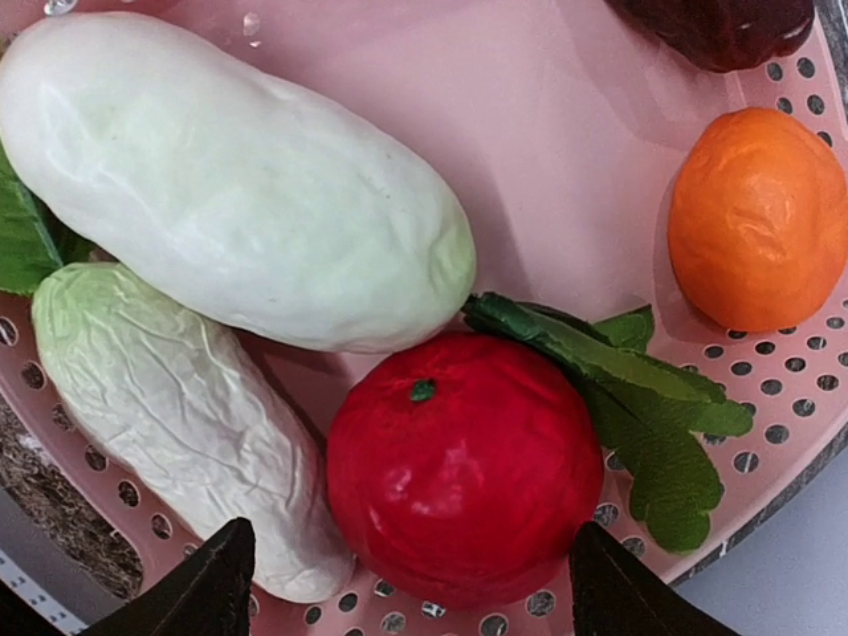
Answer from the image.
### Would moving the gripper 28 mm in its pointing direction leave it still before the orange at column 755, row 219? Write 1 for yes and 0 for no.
1

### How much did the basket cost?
I can't tell its price from the photo.

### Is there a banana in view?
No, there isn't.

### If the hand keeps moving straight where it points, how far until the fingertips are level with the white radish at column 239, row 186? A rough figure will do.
About 18 mm

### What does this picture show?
A pink basket with holes holds toy-like produce, including two pale white-green vegetables, a round red one and an orange one, with black gripper tips at the bottom edge.

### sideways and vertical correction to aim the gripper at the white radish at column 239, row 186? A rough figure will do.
Left: 32 mm, then up: 76 mm

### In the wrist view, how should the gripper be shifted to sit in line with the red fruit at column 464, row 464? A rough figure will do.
Right: 11 mm, then up: 21 mm

